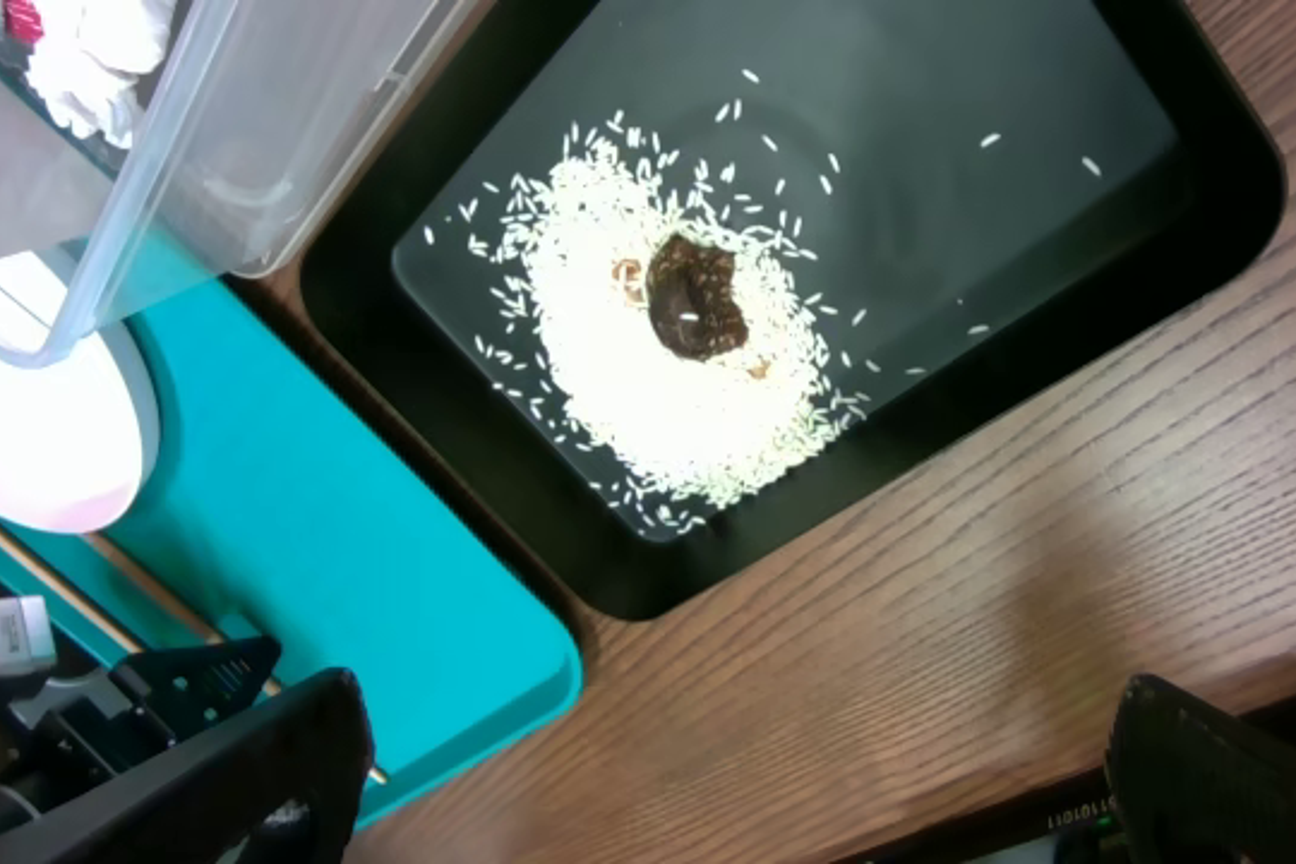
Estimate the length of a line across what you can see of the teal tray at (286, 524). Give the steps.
Actual size ≈ 26.0 cm
Edges: (148, 367), (488, 755)
Size in pixels = √((488 - 148)² + (755 - 367)²) = 516 px
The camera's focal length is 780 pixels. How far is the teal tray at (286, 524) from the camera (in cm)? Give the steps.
Distance from the camera = focal length × actual size / size in pixels = 780 × 26.0 / 516 = 39.3 cm
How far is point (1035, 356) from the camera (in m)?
0.251
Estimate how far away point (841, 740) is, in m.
0.374
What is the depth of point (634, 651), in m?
0.379
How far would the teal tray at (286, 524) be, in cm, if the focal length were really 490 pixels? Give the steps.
Distance from the camera = focal length × actual size / size in pixels = 490 × 26.0 / 516 = 24.7 cm
